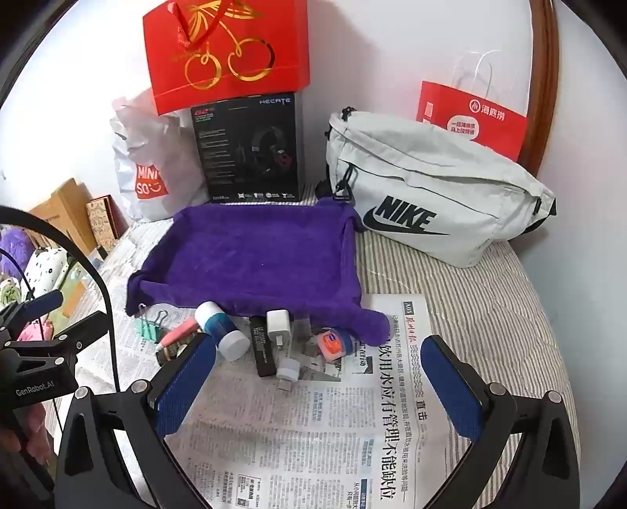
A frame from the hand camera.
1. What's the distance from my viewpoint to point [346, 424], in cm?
20.4 cm
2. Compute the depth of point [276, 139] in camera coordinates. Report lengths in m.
0.400 m
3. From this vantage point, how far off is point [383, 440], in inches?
7.3 in
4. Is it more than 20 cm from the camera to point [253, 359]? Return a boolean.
True
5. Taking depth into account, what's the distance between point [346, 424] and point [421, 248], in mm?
292 mm
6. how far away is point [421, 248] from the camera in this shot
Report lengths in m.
0.374 m
